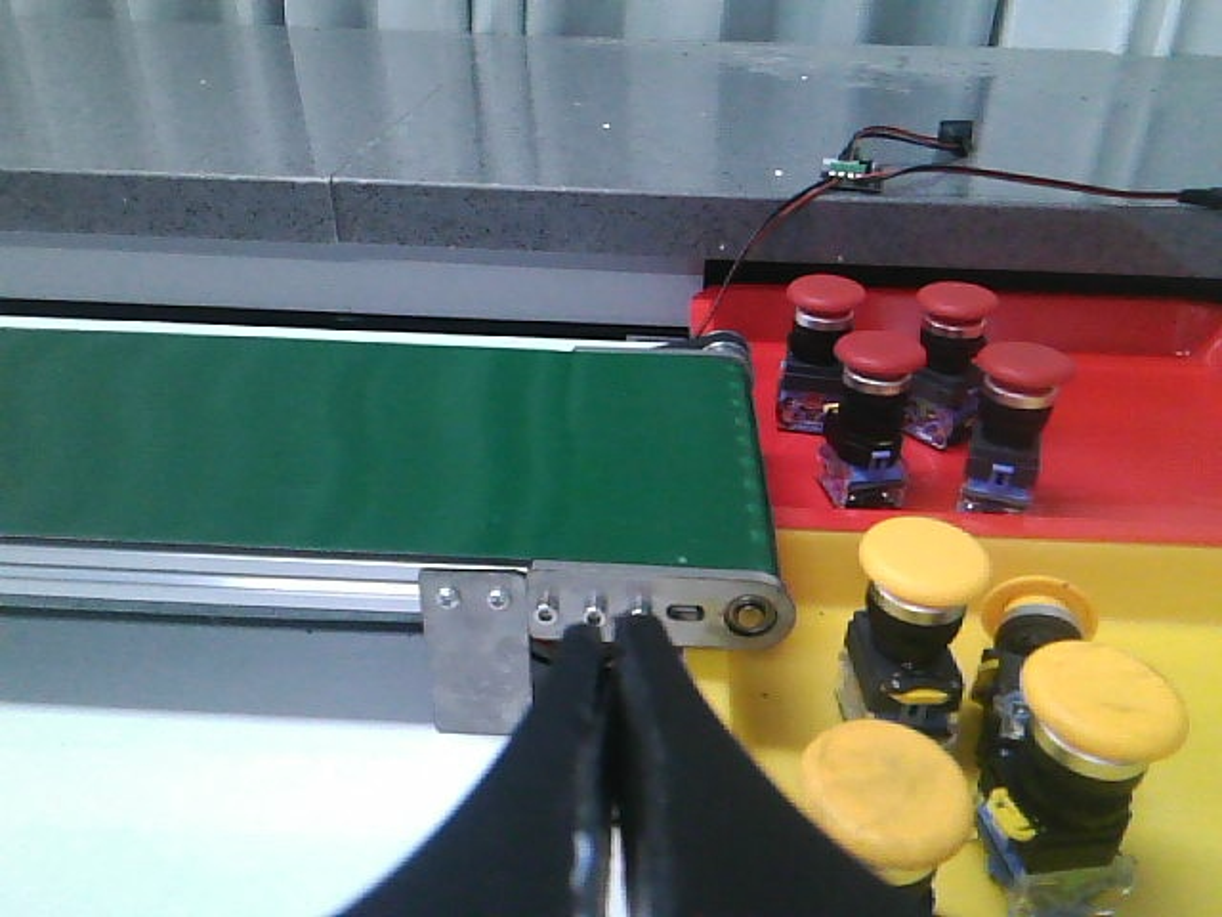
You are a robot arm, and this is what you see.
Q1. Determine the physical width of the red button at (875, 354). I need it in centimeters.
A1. 3.5 cm.

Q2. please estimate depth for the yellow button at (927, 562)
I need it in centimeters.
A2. 27.5 cm.

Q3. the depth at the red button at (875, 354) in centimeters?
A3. 39.3 cm.

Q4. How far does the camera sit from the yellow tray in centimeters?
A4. 35.9 cm.

